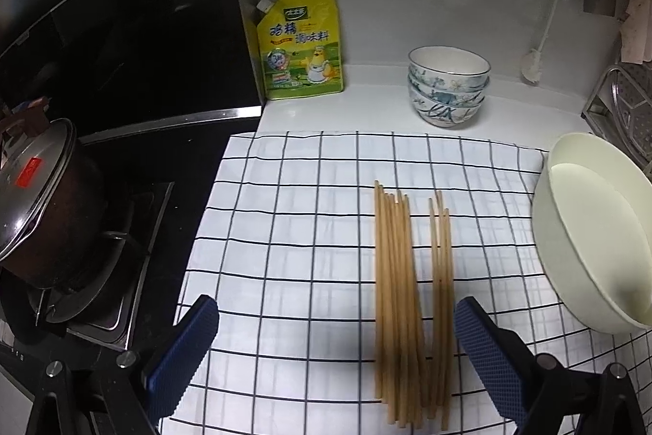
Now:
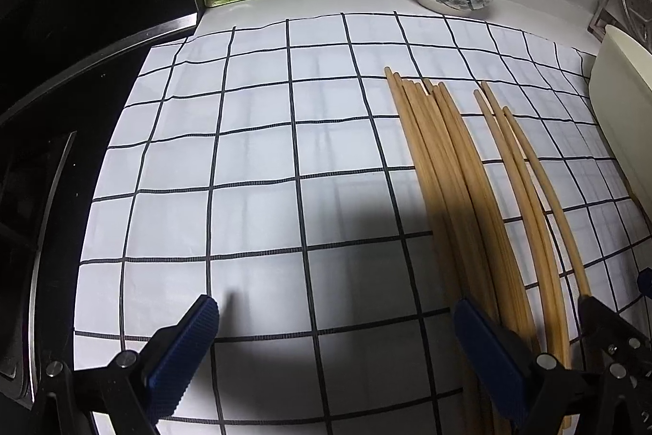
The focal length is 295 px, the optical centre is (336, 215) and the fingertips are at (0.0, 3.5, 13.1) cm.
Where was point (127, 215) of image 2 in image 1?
[222, 251]
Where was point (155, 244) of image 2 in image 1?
[238, 268]
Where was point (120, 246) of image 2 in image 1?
[218, 266]
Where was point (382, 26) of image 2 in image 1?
[381, 145]
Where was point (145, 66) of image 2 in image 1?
[227, 151]
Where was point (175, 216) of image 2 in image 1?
[250, 255]
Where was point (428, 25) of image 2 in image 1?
[413, 143]
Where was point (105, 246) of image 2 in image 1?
[207, 264]
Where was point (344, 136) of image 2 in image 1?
[341, 226]
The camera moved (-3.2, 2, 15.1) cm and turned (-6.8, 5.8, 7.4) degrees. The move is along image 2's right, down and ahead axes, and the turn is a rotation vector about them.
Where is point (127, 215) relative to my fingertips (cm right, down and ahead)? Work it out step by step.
Same point in image 1: (222, 251)
Lens distortion: too large to triangulate
Depth ~ 13.1 cm
Right of the camera ~ -11.4 cm
Down from the camera ~ 0.0 cm
From the fingertips = (right, down, depth) - fingertips = (-11.4, 0.0, 13.1) - (0.0, 3.5, 13.1) = (-11.4, -3.5, 0.0) cm
Is that point where the fingertips would close? no
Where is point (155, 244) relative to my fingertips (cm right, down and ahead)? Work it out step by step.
Same point in image 1: (238, 268)
Lens distortion: too large to triangulate
Depth ~ 12.8 cm
Right of the camera ~ -9.2 cm
Down from the camera ~ 1.5 cm
From the fingertips = (right, down, depth) - fingertips = (-9.2, 1.5, 12.8) - (0.0, 3.5, 13.1) = (-9.2, -2.0, -0.3) cm
Is that point where the fingertips would close? no
